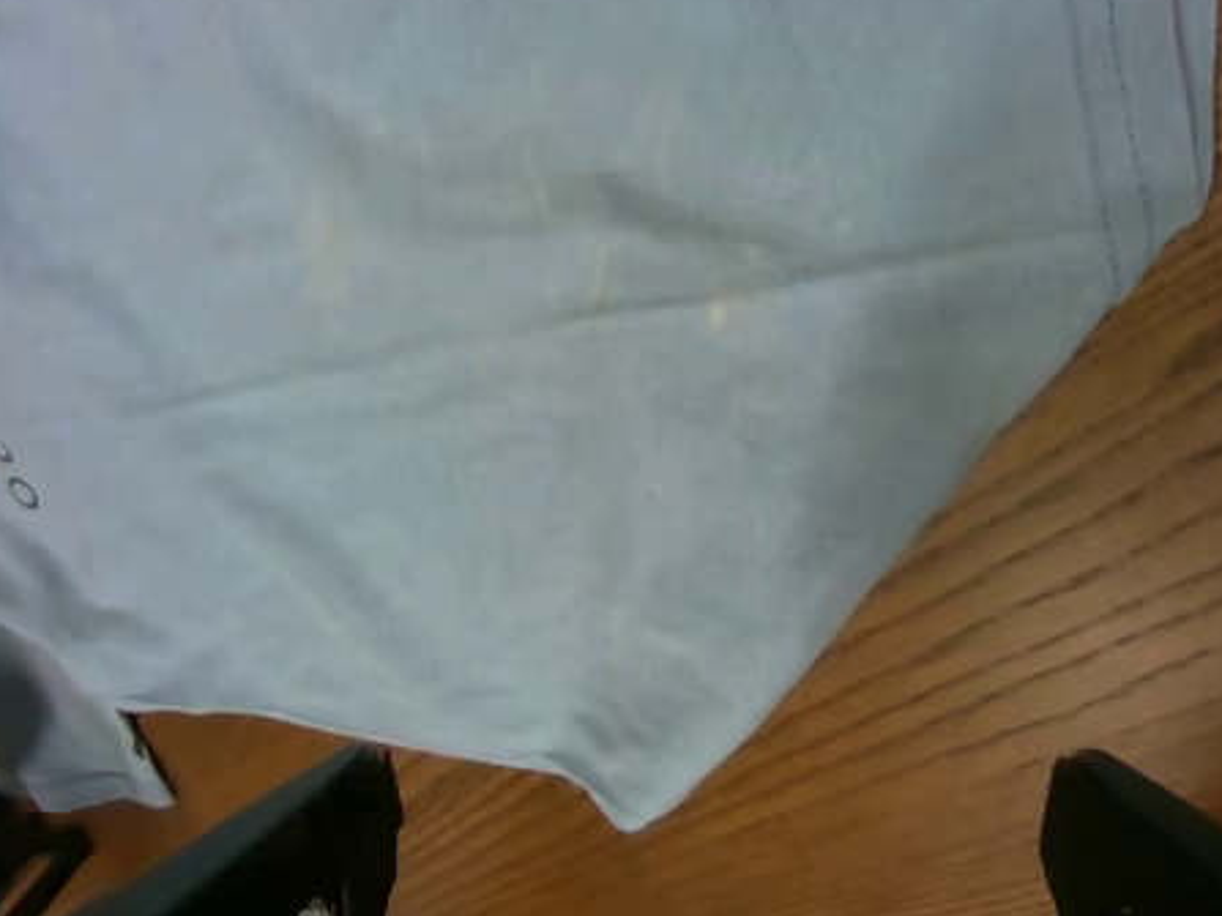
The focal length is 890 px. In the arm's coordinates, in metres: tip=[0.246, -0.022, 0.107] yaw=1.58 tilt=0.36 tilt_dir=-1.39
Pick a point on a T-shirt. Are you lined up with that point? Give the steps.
T-shirt: pixel (463, 324)
Where the gripper would land: (914, 391)
Gap right in the image ≈ -0.116 m
Gap up in the image ≈ 0.001 m
Image right, in the arm's axes = (cos(yaw), sin(yaw)) = (cos(1.58), sin(1.58)) = (-0.009, 1.000)
Image up, in the arm's axes = (-sin(yaw), cos(yaw)) = (-1.000, -0.009)
Move = gap right × image right + gap up × image up = -0.116 × (-0.009, 1.000) + 0.001 × (-1.000, -0.009) = (0.000, -0.116) m
New position = tip + move = (0.246, -0.022) + (0.000, -0.116) = (0.246, -0.138) m
Distance to move = √(0.000² + (-0.116)²) = 0.116 m
Lined up (within 0.02 m)? 0.116 ≥ 0.02, so no
